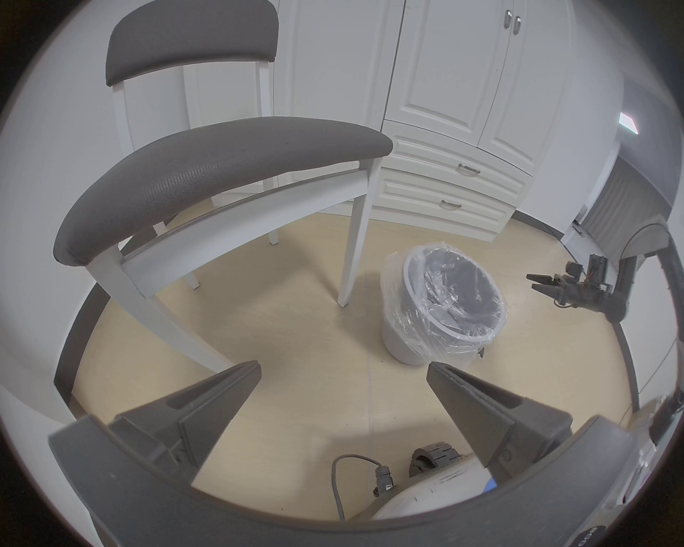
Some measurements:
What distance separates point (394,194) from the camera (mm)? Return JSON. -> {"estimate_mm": 767}
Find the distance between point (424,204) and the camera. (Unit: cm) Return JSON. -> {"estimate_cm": 78.8}
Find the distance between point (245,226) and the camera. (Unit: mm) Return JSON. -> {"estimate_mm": 162}
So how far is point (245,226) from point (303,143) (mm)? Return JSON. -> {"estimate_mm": 93}
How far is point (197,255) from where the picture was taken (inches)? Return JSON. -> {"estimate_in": 5.4}
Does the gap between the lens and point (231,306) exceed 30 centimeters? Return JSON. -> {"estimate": true}
